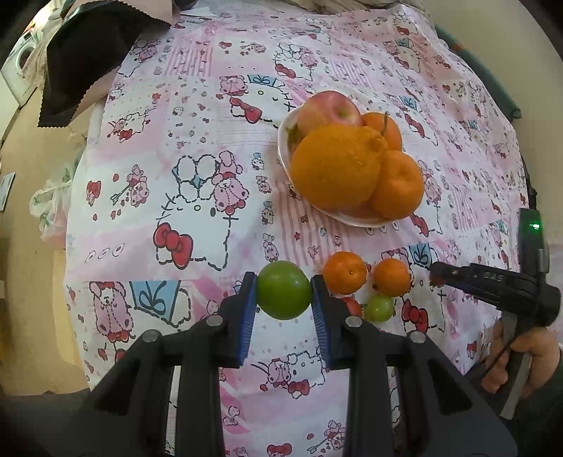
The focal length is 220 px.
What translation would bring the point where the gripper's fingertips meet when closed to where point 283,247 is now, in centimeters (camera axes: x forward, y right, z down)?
(9.3, 0.1, -1.2)

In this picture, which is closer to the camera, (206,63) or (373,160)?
(373,160)

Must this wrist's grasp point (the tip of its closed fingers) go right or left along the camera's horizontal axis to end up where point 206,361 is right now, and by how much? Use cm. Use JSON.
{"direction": "left", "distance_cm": 2.5}

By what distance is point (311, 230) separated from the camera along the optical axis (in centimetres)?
23.8

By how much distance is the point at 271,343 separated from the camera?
0.602ft

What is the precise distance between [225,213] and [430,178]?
13.57 inches

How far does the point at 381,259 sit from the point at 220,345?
231 millimetres

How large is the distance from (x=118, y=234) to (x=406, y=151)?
445 millimetres

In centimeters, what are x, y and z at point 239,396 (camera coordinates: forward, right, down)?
(15.5, -4.1, 16.2)

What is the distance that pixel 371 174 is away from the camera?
181 mm

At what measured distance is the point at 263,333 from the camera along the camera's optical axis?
0.186m

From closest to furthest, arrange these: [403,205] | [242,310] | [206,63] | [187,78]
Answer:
1. [242,310]
2. [403,205]
3. [187,78]
4. [206,63]

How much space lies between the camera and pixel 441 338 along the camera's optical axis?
0.217m

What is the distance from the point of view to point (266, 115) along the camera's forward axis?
278 millimetres

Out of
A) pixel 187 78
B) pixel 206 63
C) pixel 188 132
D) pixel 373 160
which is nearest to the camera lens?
pixel 373 160

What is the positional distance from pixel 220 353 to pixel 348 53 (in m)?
0.611

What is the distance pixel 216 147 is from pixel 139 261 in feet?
0.517

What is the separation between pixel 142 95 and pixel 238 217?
25.6 cm

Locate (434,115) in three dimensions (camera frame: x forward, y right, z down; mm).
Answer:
(396, 381, -276)

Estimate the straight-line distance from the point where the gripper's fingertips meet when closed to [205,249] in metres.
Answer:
0.093

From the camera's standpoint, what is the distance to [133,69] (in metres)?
0.233

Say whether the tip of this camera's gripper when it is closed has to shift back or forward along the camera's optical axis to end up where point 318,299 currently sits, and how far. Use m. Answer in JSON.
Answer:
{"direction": "back", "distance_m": 0.032}

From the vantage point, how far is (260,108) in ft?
0.922

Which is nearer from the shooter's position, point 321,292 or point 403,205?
point 321,292

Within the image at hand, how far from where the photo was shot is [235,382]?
160 millimetres

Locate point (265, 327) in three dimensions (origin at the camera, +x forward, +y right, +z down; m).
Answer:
(0.190, -0.017, 0.097)
